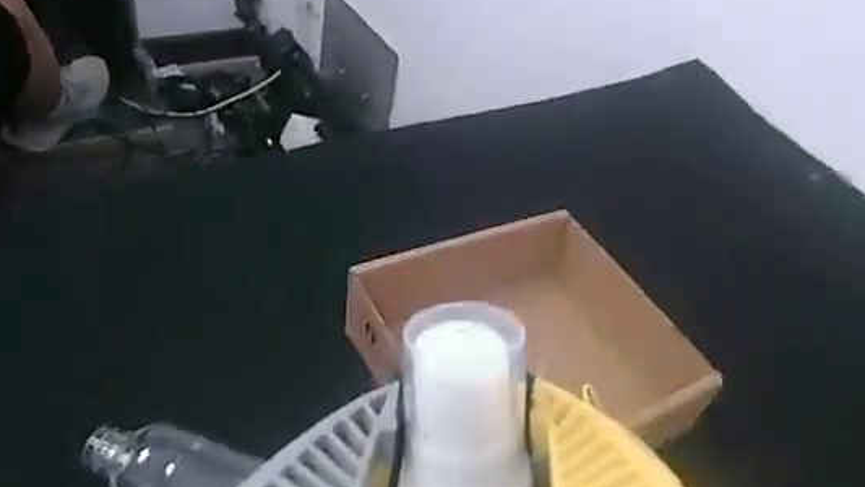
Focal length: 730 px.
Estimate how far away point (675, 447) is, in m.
0.443
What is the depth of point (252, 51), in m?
1.728
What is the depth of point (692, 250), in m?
0.578
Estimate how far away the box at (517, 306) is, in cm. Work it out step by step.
Actual span ~ 21.4 cm
Edges: (351, 269), (696, 347)
Apparent span = sqrt((696 - 351)**2 + (347 - 269)**2) = 354 px
Distance from the camera = focal length * actual span / apparent span = 730 * 21.4 / 354 = 44.1 cm
